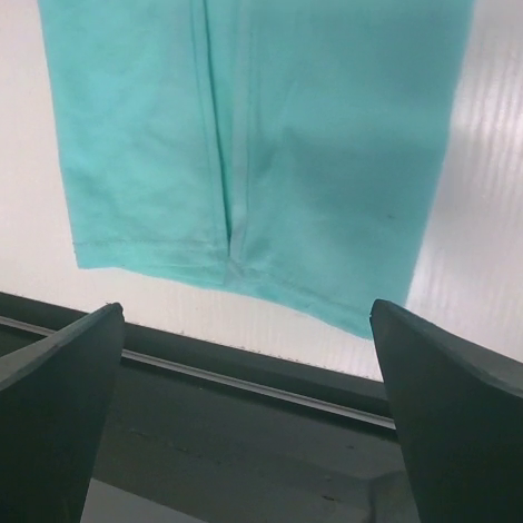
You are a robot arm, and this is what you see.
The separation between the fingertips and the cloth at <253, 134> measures 13cm.
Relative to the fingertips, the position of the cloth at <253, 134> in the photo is higher.
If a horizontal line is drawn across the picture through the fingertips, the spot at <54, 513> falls below it.
